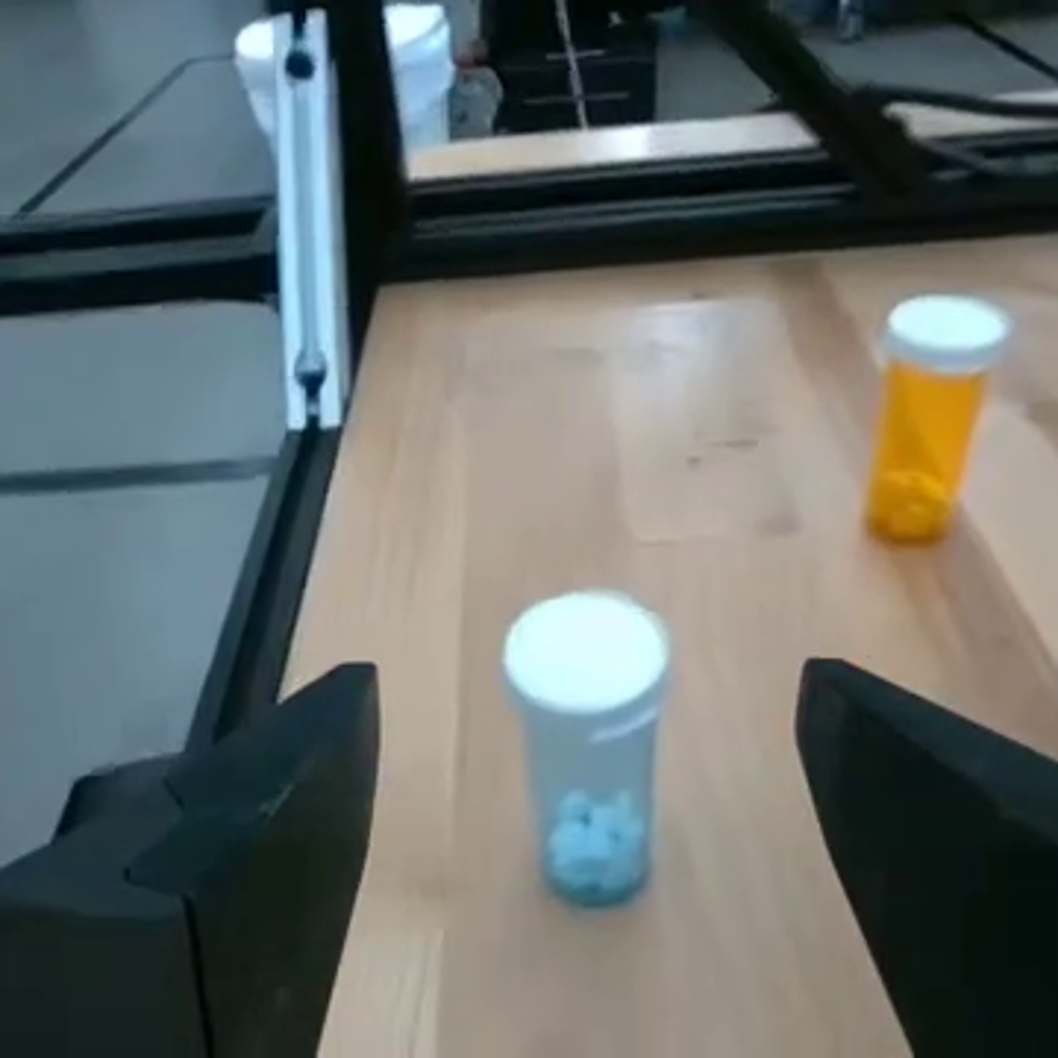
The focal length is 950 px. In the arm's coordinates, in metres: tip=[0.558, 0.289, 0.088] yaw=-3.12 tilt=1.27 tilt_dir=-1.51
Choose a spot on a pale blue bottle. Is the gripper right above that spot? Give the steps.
Pale blue bottle: at (583, 745)
Where the gripper would land: (622, 1047)
Error right in the image: about -0.002 m
Error up in the image: about 0.025 m
Image right, in the arm's axes = (cos(yaw), sin(yaw)) = (cos(-3.12), sin(-3.12)) = (-1.000, -0.022)
Image up, in the arm's axes = (-sin(yaw), cos(yaw)) = (0.022, -1.000)
Move = error right * image right + error up * image up = -0.002 * (-1.000, -0.022) + 0.025 * (0.022, -1.000) = (0.003, -0.025) m
Goal = tip + move = (0.558, 0.289) + (0.003, -0.025) = (0.561, 0.264) m
Distance to move = sqrt(0.003^2 + (-0.025)^2) = 0.025 m
Lined up (within 0.02 m)? 0.025 >= 0.02, so no
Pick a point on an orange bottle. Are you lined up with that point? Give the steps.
Orange bottle: at (933, 412)
Where the gripper would land: (622, 1047)
Error right in the image: about 0.089 m
Error up in the image: about 0.124 m
Image right, in the arm's axes = (cos(yaw), sin(yaw)) = (cos(-3.12), sin(-3.12)) = (-1.000, -0.022)
Image up, in the arm's axes = (-sin(yaw), cos(yaw)) = (0.022, -1.000)
Move = error right * image right + error up * image up = 0.089 * (-1.000, -0.022) + 0.124 * (0.022, -1.000) = (-0.086, -0.126) m
Goal = tip + move = (0.558, 0.289) + (-0.086, -0.126) = (0.472, 0.163) m
Distance to move = sqrt((-0.086)^2 + (-0.126)^2) = 0.153 m
Lined up (within 0.02 m)? 0.153 >= 0.02, so no
